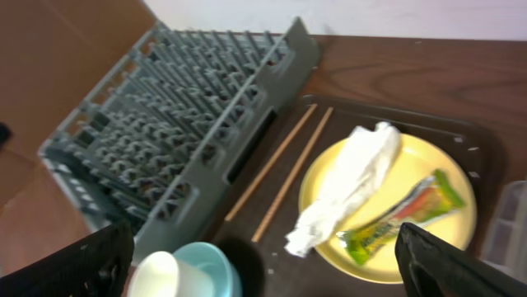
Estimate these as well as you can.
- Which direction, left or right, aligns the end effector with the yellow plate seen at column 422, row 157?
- right
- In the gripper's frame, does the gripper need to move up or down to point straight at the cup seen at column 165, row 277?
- down
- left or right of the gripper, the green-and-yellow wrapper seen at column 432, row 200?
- right
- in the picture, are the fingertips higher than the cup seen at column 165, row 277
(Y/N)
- Y
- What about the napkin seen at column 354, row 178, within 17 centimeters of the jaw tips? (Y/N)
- N
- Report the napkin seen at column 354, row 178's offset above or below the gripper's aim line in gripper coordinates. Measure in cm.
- 9.9 centimeters down
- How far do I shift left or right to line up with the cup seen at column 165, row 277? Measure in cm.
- 11.4 centimeters to the left
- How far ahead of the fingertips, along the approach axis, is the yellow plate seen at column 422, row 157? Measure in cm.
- ~22.2 centimeters
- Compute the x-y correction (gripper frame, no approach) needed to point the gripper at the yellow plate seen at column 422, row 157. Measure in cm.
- 19.6 centimeters to the right, 7.6 centimeters down
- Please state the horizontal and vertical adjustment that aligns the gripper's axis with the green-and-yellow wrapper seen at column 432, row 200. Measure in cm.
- 18.9 centimeters to the right, 10.5 centimeters down
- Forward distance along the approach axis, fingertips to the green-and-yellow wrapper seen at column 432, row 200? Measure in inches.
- ~6.8 inches
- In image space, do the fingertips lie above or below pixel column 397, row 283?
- above
